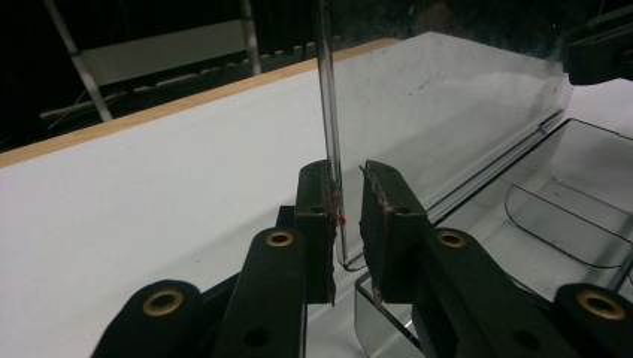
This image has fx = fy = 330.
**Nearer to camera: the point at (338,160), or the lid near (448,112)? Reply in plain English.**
The point at (338,160) is nearer the lens.

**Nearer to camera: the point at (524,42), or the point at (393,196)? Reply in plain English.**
The point at (393,196) is nearer the lens.

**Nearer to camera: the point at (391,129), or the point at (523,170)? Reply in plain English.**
The point at (391,129) is nearer the lens.

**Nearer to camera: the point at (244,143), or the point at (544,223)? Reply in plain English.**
The point at (544,223) is nearer the lens.

